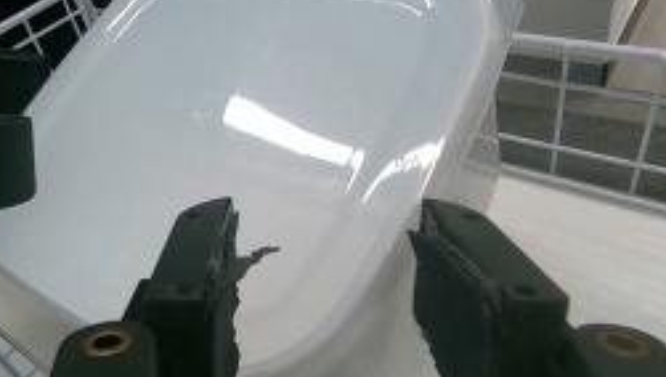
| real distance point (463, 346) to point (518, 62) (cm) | 184.8 |
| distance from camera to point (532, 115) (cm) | 163.8 |
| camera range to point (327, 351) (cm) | 12.4 |
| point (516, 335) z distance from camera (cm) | 7.1 |
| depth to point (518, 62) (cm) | 180.5 |
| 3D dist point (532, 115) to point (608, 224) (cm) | 152.7 |
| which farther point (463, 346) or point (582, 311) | point (582, 311) |
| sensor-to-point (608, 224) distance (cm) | 19.3 |
